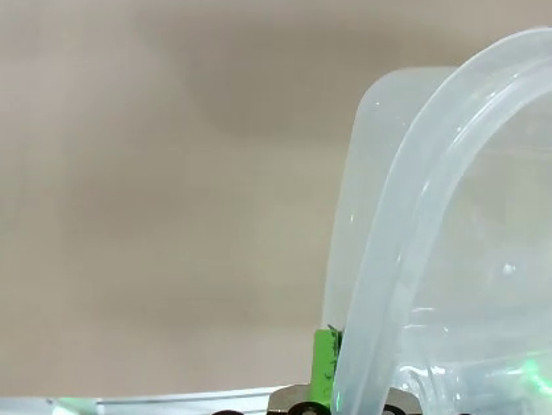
The estimated depth of pixel column 207, row 233 from the camera is 33 cm.
From the look of it, pixel column 157, row 275 is 34 cm from the camera.
From where the picture was taken, pixel column 112, row 107 is about 29 cm away.
Relative to the camera, pixel column 172, row 267 sits at a depth of 34 cm.
